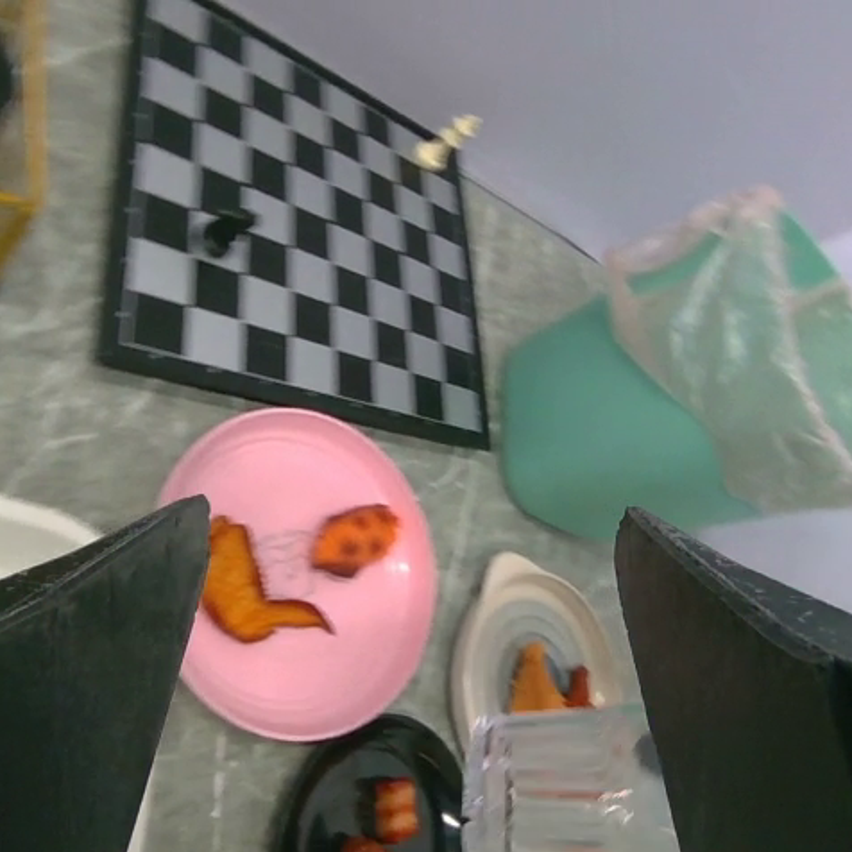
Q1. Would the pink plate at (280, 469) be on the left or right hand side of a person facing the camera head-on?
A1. right

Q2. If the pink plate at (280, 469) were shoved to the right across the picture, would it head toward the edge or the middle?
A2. the middle

